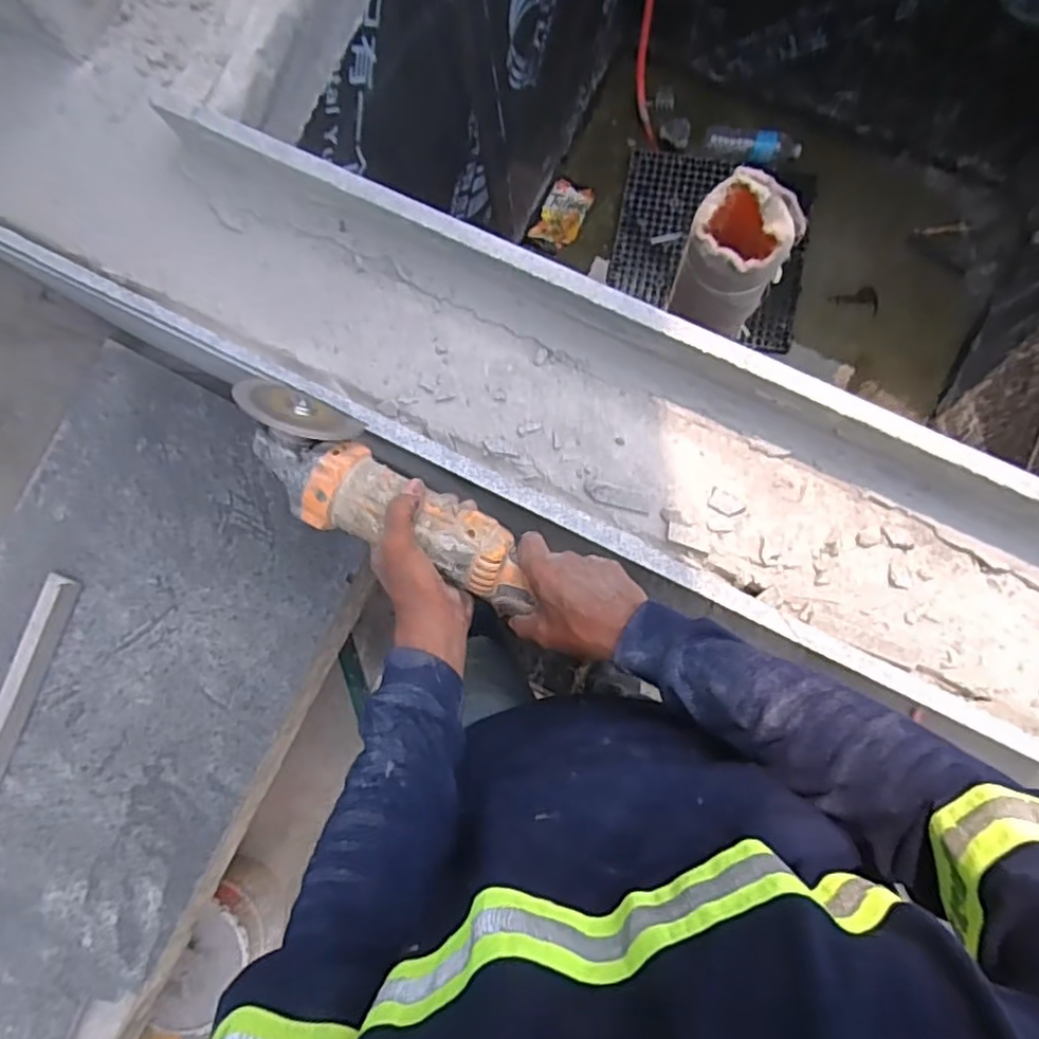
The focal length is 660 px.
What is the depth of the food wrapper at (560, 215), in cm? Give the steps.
Opposite edges: (578, 186), (545, 248)
Actual size ≈ 18.7 cm
Size in pixels = √((578 − 545)² + (248 − 186)²) = 70 px
Depth = focal length × actual size / size in pixels = 660 × 18.7 / 70 = 176.3 cm
